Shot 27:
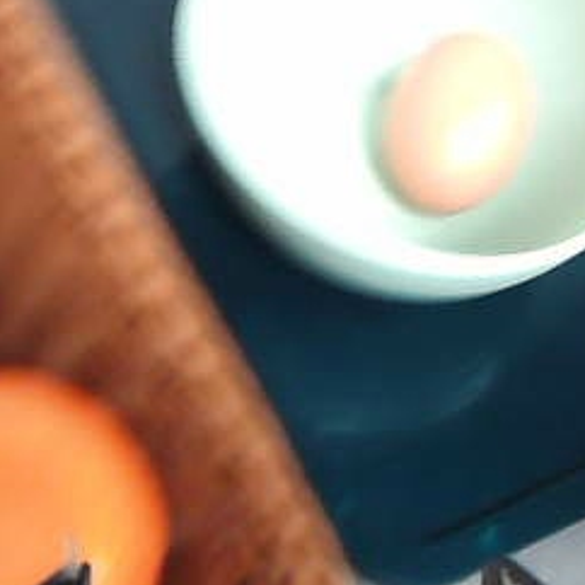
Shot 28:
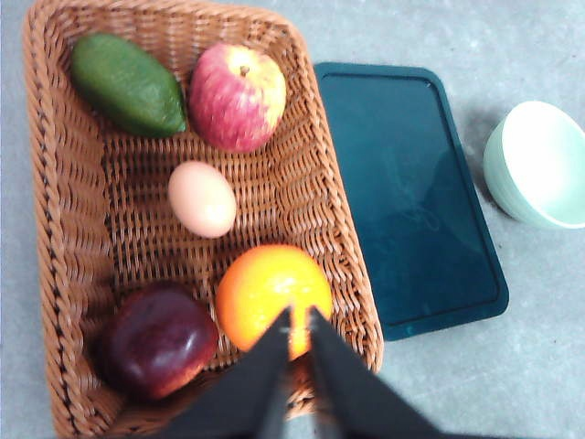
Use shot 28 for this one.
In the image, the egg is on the left.
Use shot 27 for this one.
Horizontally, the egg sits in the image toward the right.
